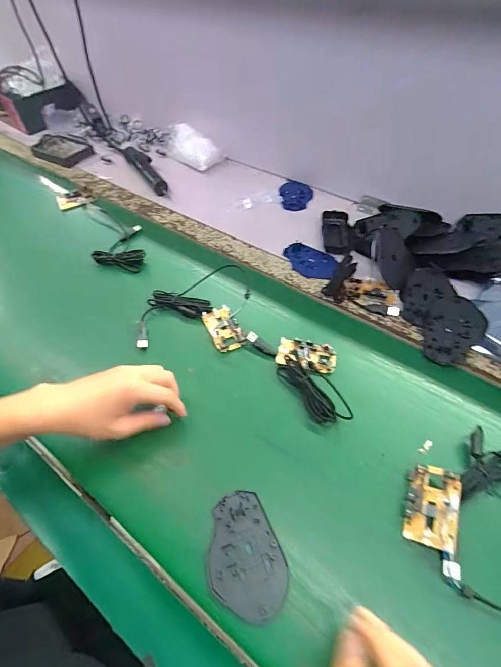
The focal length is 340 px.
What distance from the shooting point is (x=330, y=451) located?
1.346ft

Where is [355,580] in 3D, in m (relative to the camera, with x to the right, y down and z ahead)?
(0.103, 0.243, 0.339)

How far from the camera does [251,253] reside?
0.632 meters

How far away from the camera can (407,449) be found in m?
0.405

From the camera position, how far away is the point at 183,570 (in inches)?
13.38

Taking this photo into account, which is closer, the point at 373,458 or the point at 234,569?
the point at 234,569

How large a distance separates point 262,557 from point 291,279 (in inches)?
15.90

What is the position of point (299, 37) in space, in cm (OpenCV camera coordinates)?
(11.7, -71.2, 82.7)

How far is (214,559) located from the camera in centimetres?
34.2

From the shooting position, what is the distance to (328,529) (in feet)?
1.204

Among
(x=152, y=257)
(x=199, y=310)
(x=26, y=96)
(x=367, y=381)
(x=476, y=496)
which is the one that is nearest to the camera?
(x=476, y=496)

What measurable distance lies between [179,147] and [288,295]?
0.570 m

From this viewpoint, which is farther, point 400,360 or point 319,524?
point 400,360

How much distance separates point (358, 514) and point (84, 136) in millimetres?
1169

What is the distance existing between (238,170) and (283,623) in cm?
82.7

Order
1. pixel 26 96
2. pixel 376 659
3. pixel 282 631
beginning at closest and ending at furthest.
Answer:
pixel 376 659 < pixel 282 631 < pixel 26 96

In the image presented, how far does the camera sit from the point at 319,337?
51.2 centimetres

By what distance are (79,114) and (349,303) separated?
101.2cm

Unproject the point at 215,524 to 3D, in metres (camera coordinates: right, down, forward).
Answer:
(-0.037, 0.200, 0.362)

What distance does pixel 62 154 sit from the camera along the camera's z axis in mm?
898

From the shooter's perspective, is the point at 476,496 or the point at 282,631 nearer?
the point at 282,631

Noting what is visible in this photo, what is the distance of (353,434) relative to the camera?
0.415 meters

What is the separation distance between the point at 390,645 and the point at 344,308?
0.395 m
